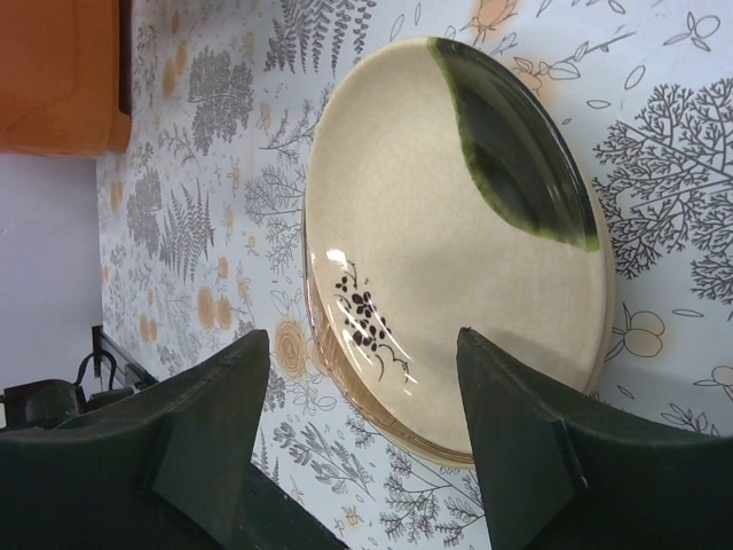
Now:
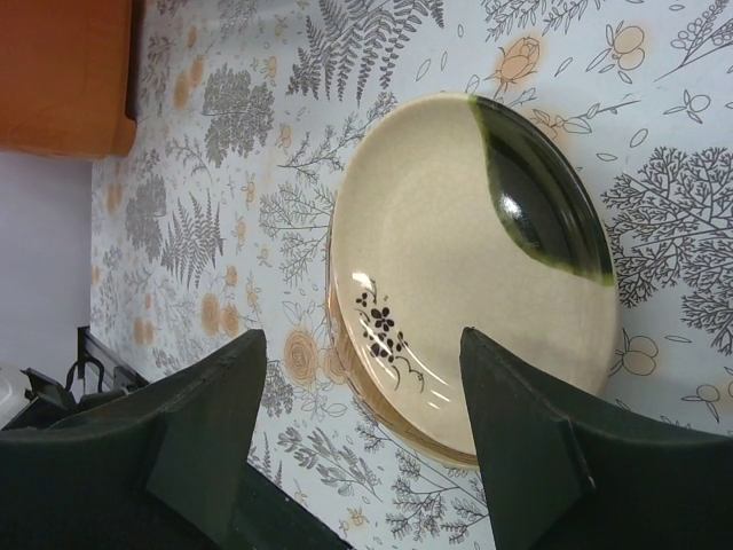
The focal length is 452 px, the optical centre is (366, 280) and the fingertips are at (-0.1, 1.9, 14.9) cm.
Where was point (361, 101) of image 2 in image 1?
[336, 70]
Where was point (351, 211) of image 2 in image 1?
[323, 188]
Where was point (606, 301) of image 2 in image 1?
[591, 270]
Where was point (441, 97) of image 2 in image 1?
[400, 46]
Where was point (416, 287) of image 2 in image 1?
[395, 267]
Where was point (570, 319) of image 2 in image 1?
[556, 293]
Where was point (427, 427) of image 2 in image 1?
[412, 422]
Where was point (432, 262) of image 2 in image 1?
[409, 239]
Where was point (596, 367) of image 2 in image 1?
[586, 349]
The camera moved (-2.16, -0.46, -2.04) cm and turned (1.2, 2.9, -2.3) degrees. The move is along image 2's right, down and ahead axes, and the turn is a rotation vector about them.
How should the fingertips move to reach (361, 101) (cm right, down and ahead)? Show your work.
Same point in image 1: (336, 70)
Lens distortion: small
With the camera's turn undone = (336, 70) rotated by (-1.2, -2.9, 2.3) degrees = (322, 79)
Parallax in x = 322 − 361 = -39 px
Pixels from centre = 322 − 366 = -44 px
Depth = (focal length × move right − pixels from centre × move ahead) / parallax = (452 × (-2.16) − (-44) × (-2.04)) / (-39) = (-976.32 − 89.76) / (-39) = -1066.08 / (-39) = 27.3 cm
Right of the camera = (x − centre x) × depth / focal length = (361 − 366) × 27.3 / 452 = -0.3 cm
Down from the camera = (y − centre y) × depth / focal length = (101 − 280) × 27.3 / 452 = -10.8 cm
From the fingertips = (right, down, depth) − fingertips = (-0.3, -10.8, 27.3) − (-0.1, 1.9, 14.9) = (-0.2, -12.7, 12.4) cm
Between the fingers? no
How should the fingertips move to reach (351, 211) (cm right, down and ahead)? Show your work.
Same point in image 1: (323, 188)
Lens distortion: small
With the camera's turn undone = (323, 188) rotated by (-1.2, -2.9, 2.3) degrees = (304, 195)
Parallax in x = 304 − 351 = -47 px
Pixels from centre = 304 − 366 = -62 px
Depth = (focal length × move right − pixels from centre × move ahead) / parallax = (452 × (-2.16) − (-62) × (-2.04)) / (-47) = (-976.32 − 126.48) / (-47) = -1102.8 / (-47) = 23.5 cm
Right of the camera = (x − centre x) × depth / focal length = (351 − 366) × 23.5 / 452 = -0.8 cm
Down from the camera = (y − centre y) × depth / focal length = (211 − 280) × 23.5 / 452 = -3.6 cm
From the fingertips = (right, down, depth) − fingertips = (-0.8, -3.6, 23.5) − (-0.1, 1.9, 14.9) = (-0.7, -5.5, 8.6) cm
Between the fingers? no
